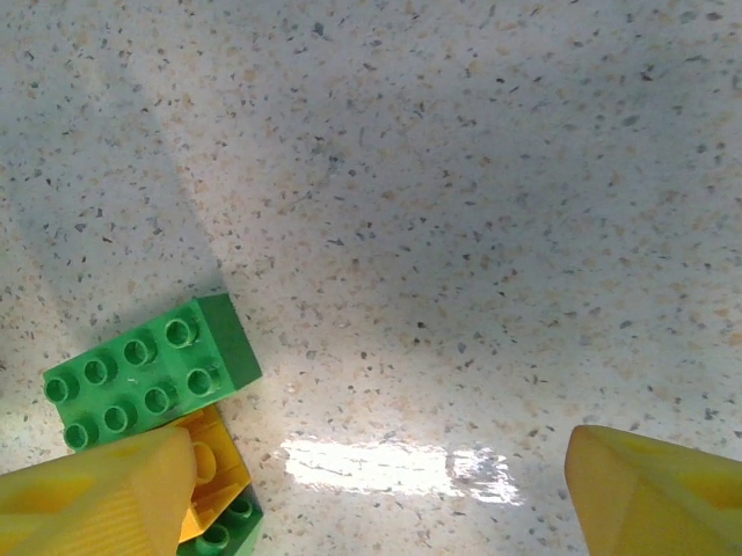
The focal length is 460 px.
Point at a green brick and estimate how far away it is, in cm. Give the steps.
Position in the image: (181, 361)
Edge pixels: (59, 413), (244, 333)
Size in pixels = sqrt((244 - 59)**2 + (413 - 333)**2) = 202 px
Physical size ~ 6.5 cm
Distance from the camera = focal length * physical size / size in pixels = 460 * 6.5 / 202 = 14.8 cm
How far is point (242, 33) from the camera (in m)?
0.149
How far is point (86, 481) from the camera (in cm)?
6.9
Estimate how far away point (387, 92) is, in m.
0.142
